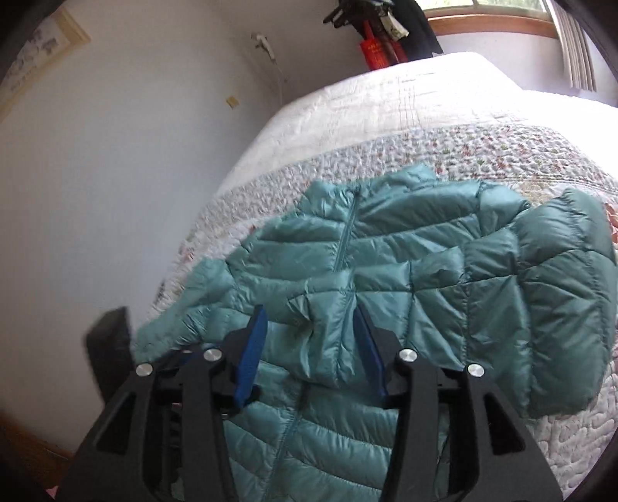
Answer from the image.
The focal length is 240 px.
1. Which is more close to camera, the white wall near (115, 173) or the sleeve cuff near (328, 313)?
sleeve cuff
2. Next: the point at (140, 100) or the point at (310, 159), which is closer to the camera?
point at (310, 159)
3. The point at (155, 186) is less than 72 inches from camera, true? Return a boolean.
true
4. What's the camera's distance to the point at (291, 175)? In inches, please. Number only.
20.3
